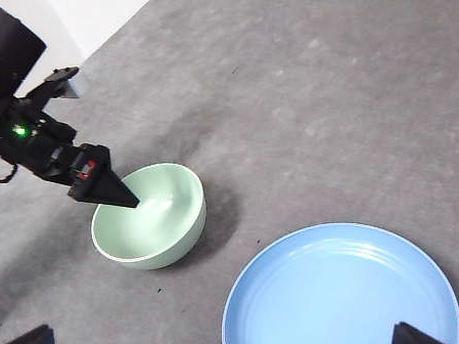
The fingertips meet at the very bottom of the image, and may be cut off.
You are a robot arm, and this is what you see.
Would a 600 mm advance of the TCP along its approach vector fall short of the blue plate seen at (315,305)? no
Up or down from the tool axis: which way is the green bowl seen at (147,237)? It's down.
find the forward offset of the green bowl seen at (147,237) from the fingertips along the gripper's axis About 41.0 cm, forward only.
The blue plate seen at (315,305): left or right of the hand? I'm going with right.
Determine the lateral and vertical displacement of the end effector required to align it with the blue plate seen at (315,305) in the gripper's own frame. Go 8.6 cm right and 15.1 cm down.
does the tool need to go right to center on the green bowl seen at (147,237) no
